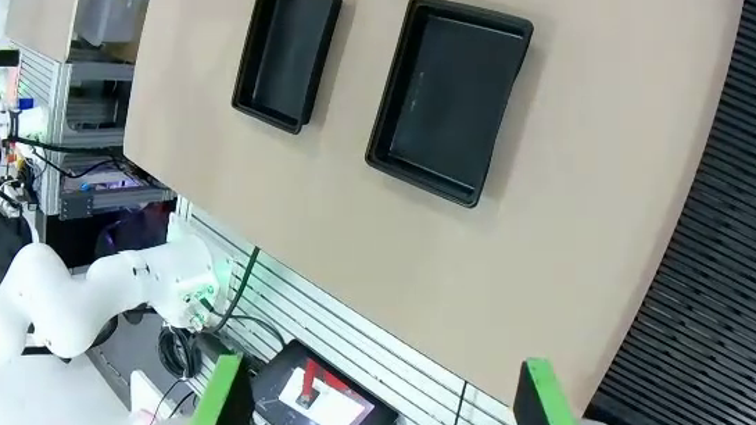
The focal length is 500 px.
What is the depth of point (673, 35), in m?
0.36
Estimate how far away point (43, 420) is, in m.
2.54
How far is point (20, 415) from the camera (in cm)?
244.5
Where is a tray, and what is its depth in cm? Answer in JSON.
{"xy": [457, 61], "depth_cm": 49.3}
